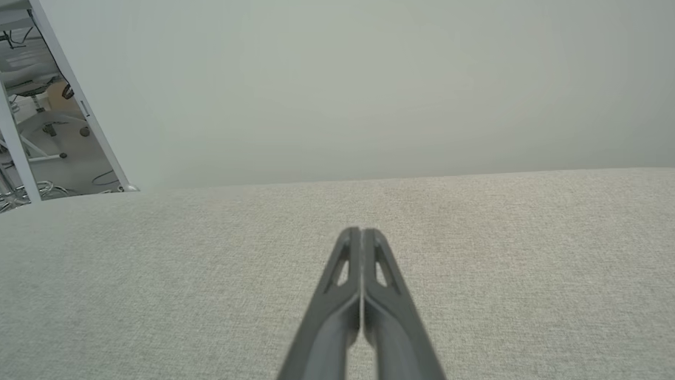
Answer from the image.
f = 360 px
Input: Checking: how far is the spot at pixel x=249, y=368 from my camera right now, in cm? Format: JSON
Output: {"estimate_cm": 23.6}
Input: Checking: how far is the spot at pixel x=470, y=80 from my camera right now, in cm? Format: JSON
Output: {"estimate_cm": 57.6}
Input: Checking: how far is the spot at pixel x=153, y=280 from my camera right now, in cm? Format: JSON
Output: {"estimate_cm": 33.4}
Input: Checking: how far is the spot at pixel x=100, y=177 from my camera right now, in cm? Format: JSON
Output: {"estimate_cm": 188.3}
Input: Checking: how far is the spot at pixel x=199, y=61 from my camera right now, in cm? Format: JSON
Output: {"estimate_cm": 69.5}
